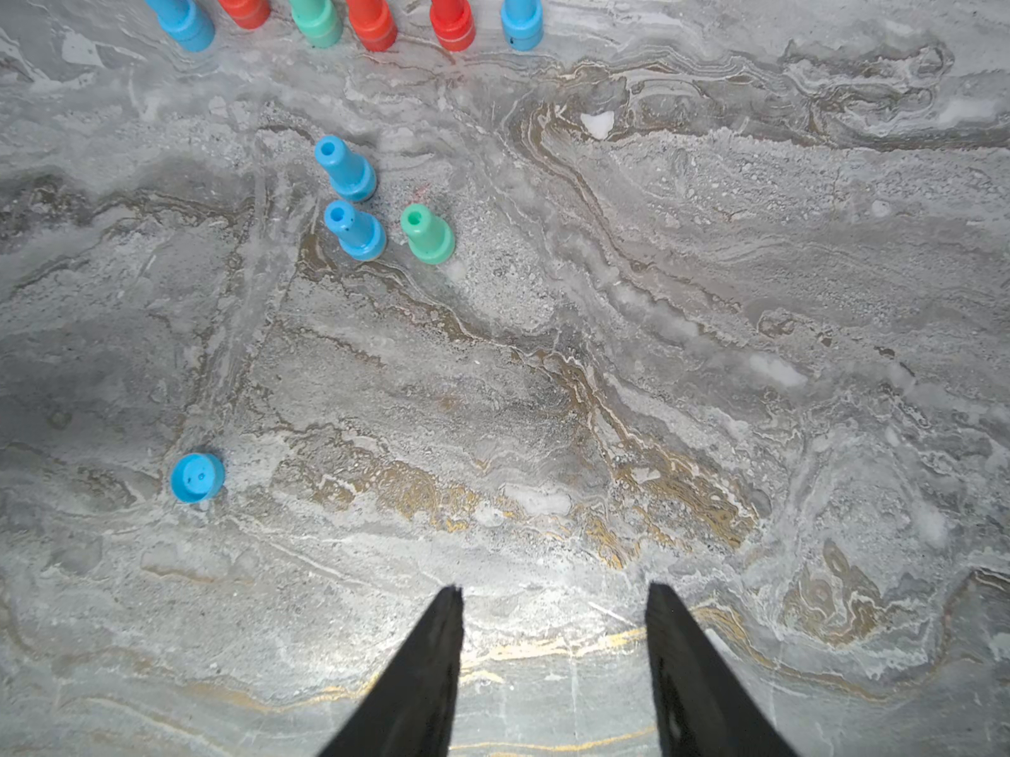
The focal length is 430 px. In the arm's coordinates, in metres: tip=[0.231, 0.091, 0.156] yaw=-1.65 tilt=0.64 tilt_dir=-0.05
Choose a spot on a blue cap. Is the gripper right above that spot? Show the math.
Blue cap: at (196, 479)
Where the gripper would land: (565, 514)
Gap right in the picture ≈ -0.214 m
Gap up in the picture ≈ 0.015 m
Picture right, in the arm's axes = (cos(yaw), sin(yaw)) = (cos(-1.65), sin(-1.65)) = (-0.079, -0.997)
Picture up, in the arm's axes = (-sin(yaw), cos(yaw)) = (0.997, -0.079)
Move = gap right * picture right + gap up * picture up = -0.214 * (-0.079, -0.997) + 0.015 * (0.997, -0.079) = (0.032, 0.212) m
New position = tip + move = (0.231, 0.091) + (0.032, 0.212) = (0.263, 0.303) m
Distance to move = sqrt(0.032^2 + 0.212^2) = 0.214 m
Lined up (within 0.02 m)? 0.214 >= 0.02, so no
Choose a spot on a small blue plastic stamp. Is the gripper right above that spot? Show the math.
Small blue plastic stamp: at (187, 24)
Where the gripper would land: (565, 514)
Gap right in the picture ≈ -0.244 m
Gap up in the picture ≈ 0.282 m
Picture right, in the arm's axes = (cos(yaw), sin(yaw)) = (cos(-1.65), sin(-1.65)) = (-0.079, -0.997)
Picture up, in the arm's axes = (-sin(yaw), cos(yaw)) = (0.997, -0.079)
Move = gap right * picture right + gap up * picture up = -0.244 * (-0.079, -0.997) + 0.282 * (0.997, -0.079) = (0.300, 0.221) m
New position = tip + move = (0.231, 0.091) + (0.300, 0.221) = (0.531, 0.312) m
Distance to move = sqrt(0.300^2 + 0.221^2) = 0.373 m
Lined up (within 0.02 m)? 0.373 >= 0.02, so no
